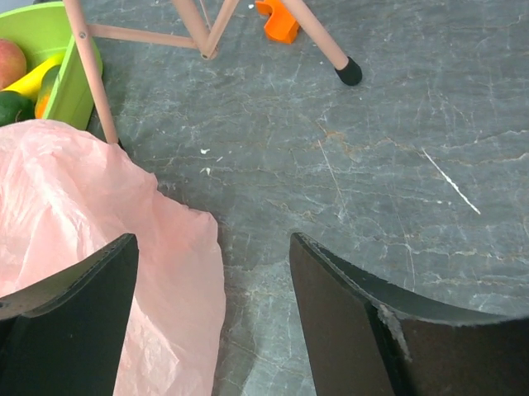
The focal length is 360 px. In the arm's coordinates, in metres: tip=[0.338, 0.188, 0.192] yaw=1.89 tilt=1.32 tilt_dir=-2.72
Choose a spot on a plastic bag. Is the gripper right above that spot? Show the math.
Plastic bag: at (75, 195)
Spot straight below the gripper: (292, 299)
Error right in the picture: about -0.115 m
Error up in the picture: about 0.054 m
Picture right, in the arm's axes = (cos(yaw), sin(yaw)) = (cos(1.89), sin(1.89)) = (-0.314, 0.949)
Picture up, in the arm's axes = (-sin(yaw), cos(yaw)) = (-0.949, -0.314)
Move = error right * picture right + error up * picture up = -0.115 * (-0.314, 0.949) + 0.054 * (-0.949, -0.314) = (-0.015, -0.126) m
Goal = tip + move = (0.338, 0.188) + (-0.015, -0.126) = (0.323, 0.062) m
Length of the move = sqrt((-0.015)^2 + (-0.126)^2) = 0.127 m
Lined up (within 0.02 m)? 0.127 >= 0.02, so no
